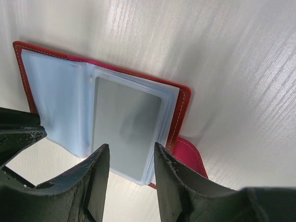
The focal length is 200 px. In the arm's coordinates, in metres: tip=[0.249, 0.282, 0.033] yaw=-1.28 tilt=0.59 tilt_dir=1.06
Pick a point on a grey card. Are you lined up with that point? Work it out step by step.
Grey card: at (127, 125)
Spot straight below the gripper: (138, 139)
Error right in the image ≈ -0.010 m
Error up in the image ≈ 0.010 m
Image right, in the arm's axes = (cos(yaw), sin(yaw)) = (cos(-1.28), sin(-1.28)) = (0.287, -0.958)
Image up, in the arm's axes = (-sin(yaw), cos(yaw)) = (0.958, 0.287)
Move = error right · image right + error up · image up = -0.010 · (0.287, -0.958) + 0.010 · (0.958, 0.287) = (0.007, 0.012) m
New position = tip + move = (0.249, 0.282) + (0.007, 0.012) = (0.256, 0.294) m
Distance to move = √(0.007² + 0.012²) = 0.014 m
Lined up (within 0.02 m)? 0.014 < 0.02, so yes
